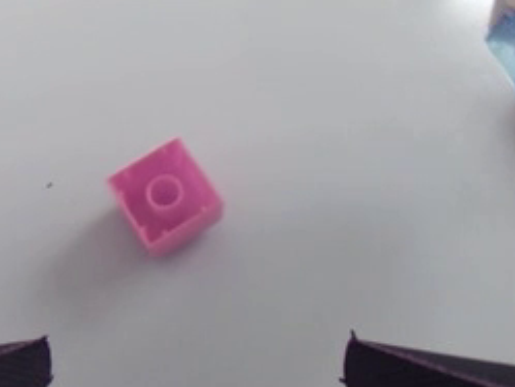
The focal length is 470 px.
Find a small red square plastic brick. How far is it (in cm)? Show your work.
Pixel: (170, 203)
Opposite edges: (140, 159), (192, 236)
Apparent span = sqrt((192 - 140)**2 + (236 - 159)**2) = 93 px
Real span ~ 3.5 cm
Depth = focal length * real span / apparent span = 470 * 3.5 / 93 = 17.7 cm
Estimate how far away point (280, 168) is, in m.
0.19
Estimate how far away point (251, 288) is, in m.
0.18
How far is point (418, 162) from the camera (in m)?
0.19
